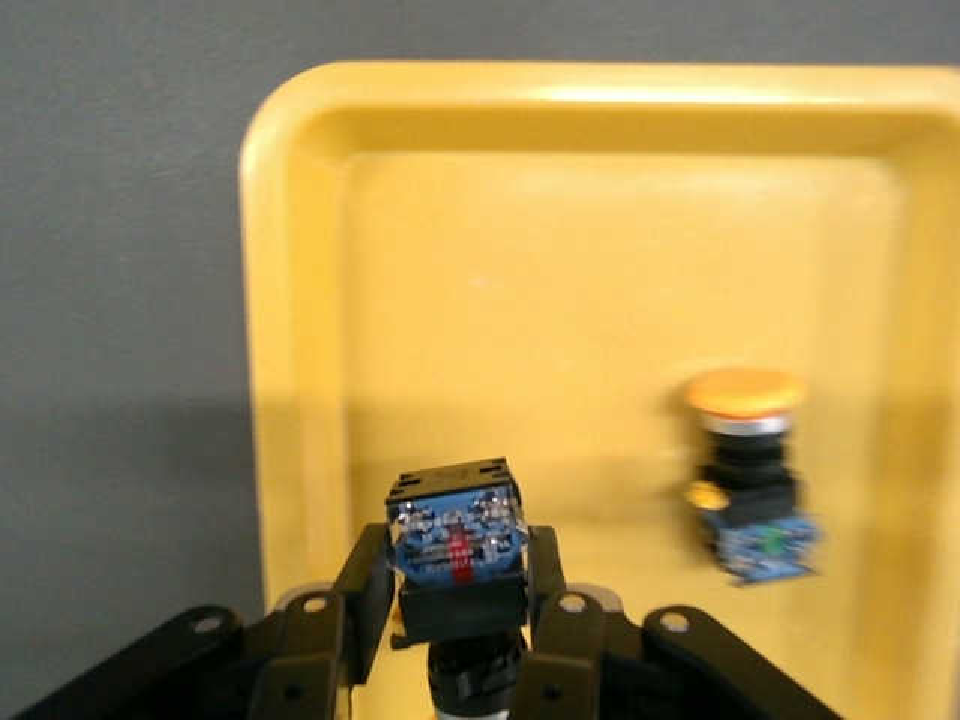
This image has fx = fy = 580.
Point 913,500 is 1.7 centimeters above the table.
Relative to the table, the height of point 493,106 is 3.1 centimeters.
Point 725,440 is 2.9 centimeters above the table.
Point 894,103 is 2.8 centimeters above the table.
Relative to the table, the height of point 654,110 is 2.9 centimeters.
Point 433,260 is 0.0 centimeters above the table.
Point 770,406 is 3.5 centimeters above the table.
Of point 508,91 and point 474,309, point 474,309 is lower.
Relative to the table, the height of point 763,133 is 1.6 centimeters.
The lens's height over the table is 23.2 centimeters.
